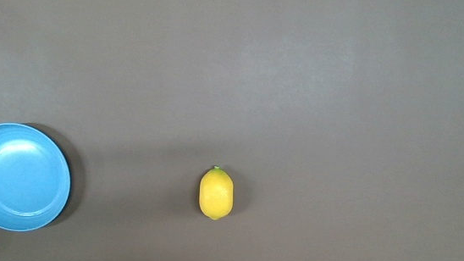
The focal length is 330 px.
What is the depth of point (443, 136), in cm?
58.7
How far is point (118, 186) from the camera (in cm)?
60.9
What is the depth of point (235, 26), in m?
0.563
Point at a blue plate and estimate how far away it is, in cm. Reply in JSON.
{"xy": [13, 171], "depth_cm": 59.4}
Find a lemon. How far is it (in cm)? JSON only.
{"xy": [215, 185], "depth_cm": 55.2}
